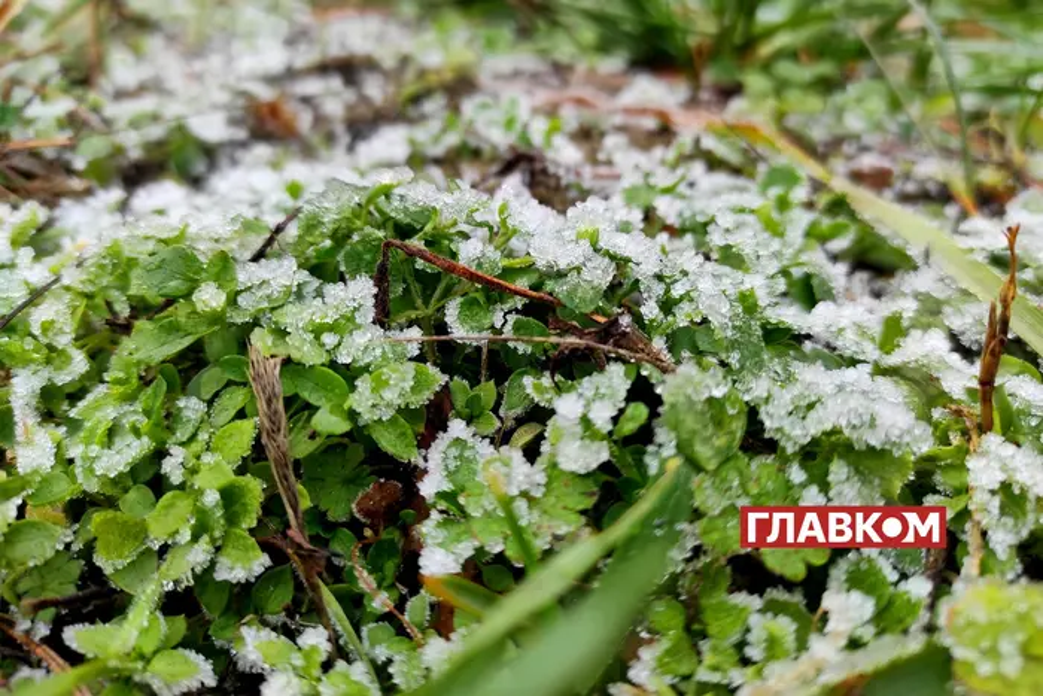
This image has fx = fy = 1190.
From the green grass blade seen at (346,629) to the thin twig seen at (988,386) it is 9.0 cm.
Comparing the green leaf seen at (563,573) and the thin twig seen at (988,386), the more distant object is the thin twig.
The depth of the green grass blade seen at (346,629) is 15.4 cm.
